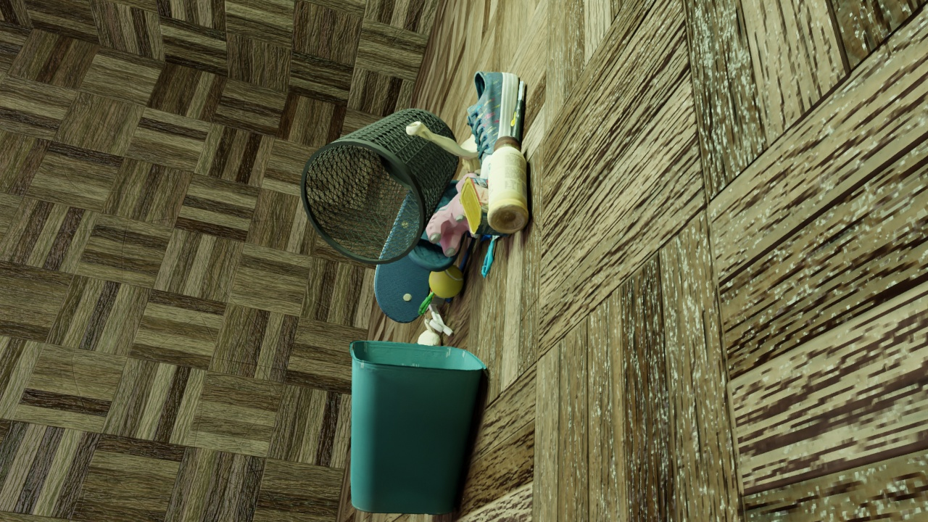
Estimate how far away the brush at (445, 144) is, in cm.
111.4
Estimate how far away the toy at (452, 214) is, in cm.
116.5
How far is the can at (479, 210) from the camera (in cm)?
99.8
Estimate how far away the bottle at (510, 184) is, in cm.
95.6
